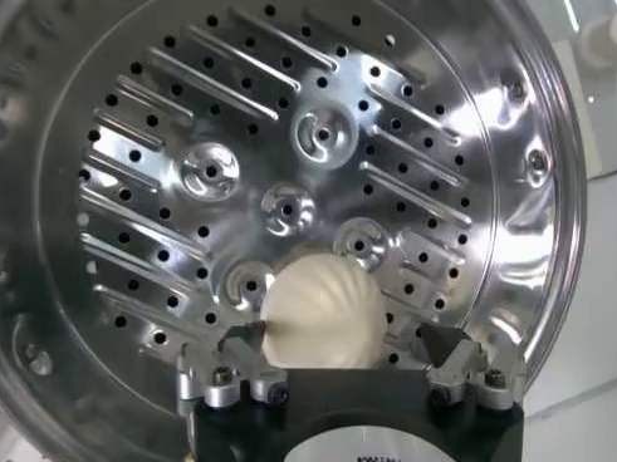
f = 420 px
In this picture, how far from the camera is the surface at x=171, y=316 (cm)? A rough figure will do.
25 centimeters.
Estimate the camera's range to the baozi located at x=321, y=311. (Unit: cm) A rough figure will do.
23 centimeters.
How far does the camera sit from the perforated tray located at x=233, y=138 (cm)? A rough figure will do.
25 centimeters.
How distant is the baozi located at x=321, y=311 from the surface at x=494, y=24 (cm)? A rough figure will do.
18 centimeters.
Looking at this photo, what's the depth of the surface at x=440, y=306 (cm)? A rough figure will do.
28 centimeters.
From where the camera stands, is the surface at x=494, y=24 or the surface at x=42, y=432 closer?
The surface at x=42, y=432.
quick check: the surface at x=388, y=428 or the surface at x=239, y=150 closer to cam?
The surface at x=388, y=428.
